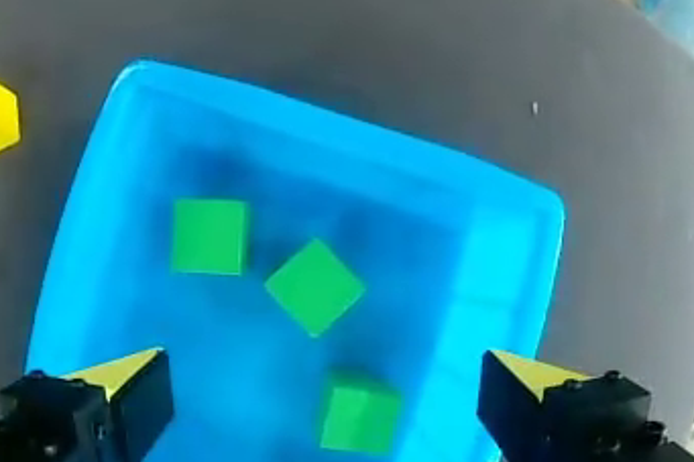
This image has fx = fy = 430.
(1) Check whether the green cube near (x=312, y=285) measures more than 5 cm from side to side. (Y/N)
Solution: N.
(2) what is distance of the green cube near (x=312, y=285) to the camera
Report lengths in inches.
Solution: Approx. 6.4 in.
